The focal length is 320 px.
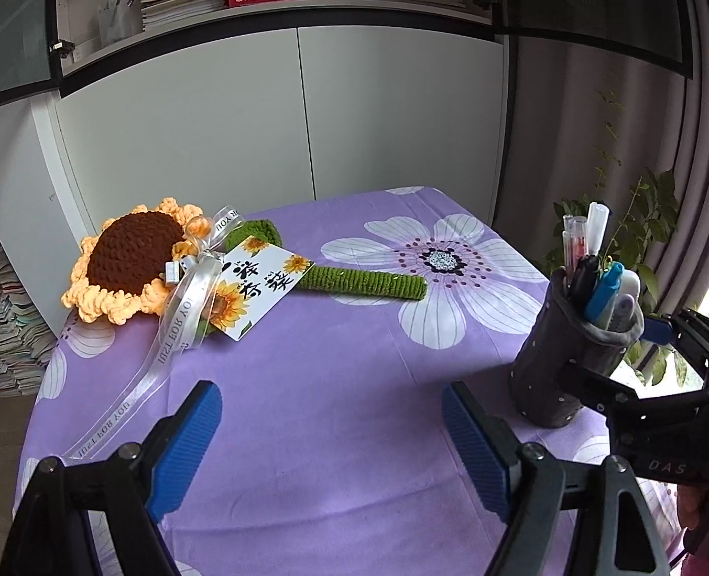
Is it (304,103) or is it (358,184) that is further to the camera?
(358,184)

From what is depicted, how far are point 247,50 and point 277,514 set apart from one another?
0.680m

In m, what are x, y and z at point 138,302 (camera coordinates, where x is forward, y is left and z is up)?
(0.267, 0.214, -0.013)

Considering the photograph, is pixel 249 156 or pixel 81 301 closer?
pixel 81 301

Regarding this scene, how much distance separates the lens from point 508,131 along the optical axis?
0.769m

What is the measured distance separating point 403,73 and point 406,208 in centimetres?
37.3

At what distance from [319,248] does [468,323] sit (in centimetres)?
19.5

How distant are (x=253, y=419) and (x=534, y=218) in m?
0.892

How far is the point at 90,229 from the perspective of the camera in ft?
1.739

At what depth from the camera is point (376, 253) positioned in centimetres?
37.0

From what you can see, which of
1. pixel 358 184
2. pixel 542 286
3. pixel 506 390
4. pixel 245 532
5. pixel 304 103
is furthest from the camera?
pixel 358 184

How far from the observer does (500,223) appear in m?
0.954

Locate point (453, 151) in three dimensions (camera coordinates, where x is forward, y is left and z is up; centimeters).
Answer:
(74.0, -25.3, 34.8)

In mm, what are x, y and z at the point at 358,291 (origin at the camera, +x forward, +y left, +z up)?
(304, -4, -3)

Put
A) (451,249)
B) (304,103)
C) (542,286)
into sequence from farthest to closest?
1. (304,103)
2. (451,249)
3. (542,286)

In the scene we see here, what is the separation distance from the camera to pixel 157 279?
0.290m

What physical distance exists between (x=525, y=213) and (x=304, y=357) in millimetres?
844

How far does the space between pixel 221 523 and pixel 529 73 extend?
1031 mm

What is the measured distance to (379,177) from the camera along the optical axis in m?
0.726

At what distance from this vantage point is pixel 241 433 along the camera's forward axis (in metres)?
0.199

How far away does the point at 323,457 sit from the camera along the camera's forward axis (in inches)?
7.35

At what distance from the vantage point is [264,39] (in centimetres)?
45.7

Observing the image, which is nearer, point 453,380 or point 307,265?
point 453,380
